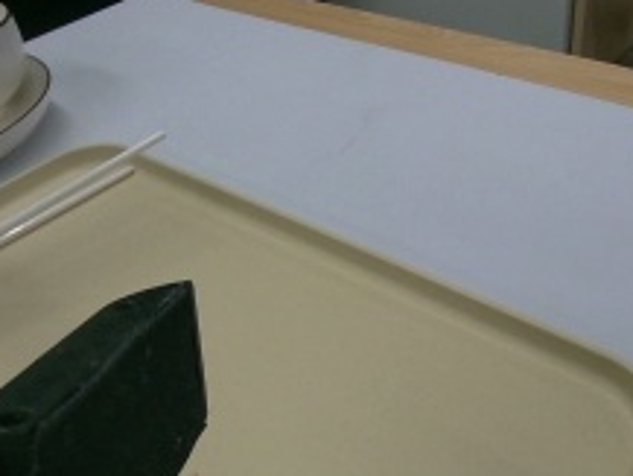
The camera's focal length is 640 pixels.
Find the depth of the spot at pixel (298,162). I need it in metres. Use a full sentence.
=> The range from the camera to the spot at pixel (298,162) is 0.388 metres.
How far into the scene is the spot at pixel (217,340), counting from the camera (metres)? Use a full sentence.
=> The spot at pixel (217,340) lies at roughly 0.284 metres from the camera.
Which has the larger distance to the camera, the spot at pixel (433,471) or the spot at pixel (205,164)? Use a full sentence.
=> When the spot at pixel (433,471) and the spot at pixel (205,164) are compared by camera distance, the farther is the spot at pixel (205,164).
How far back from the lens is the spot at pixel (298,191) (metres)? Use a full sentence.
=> The distance between the camera and the spot at pixel (298,191) comes out to 0.365 metres.
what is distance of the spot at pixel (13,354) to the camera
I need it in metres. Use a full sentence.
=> The distance between the camera and the spot at pixel (13,354) comes out to 0.298 metres.
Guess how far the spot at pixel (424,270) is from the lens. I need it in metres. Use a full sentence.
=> The range from the camera to the spot at pixel (424,270) is 0.299 metres.
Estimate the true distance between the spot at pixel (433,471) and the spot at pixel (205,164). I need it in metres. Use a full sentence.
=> The straight-line distance between the spot at pixel (433,471) and the spot at pixel (205,164) is 0.247 metres.
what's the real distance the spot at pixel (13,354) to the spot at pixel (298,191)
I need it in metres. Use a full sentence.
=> The 3D distance between the spot at pixel (13,354) and the spot at pixel (298,191) comes to 0.159 metres.
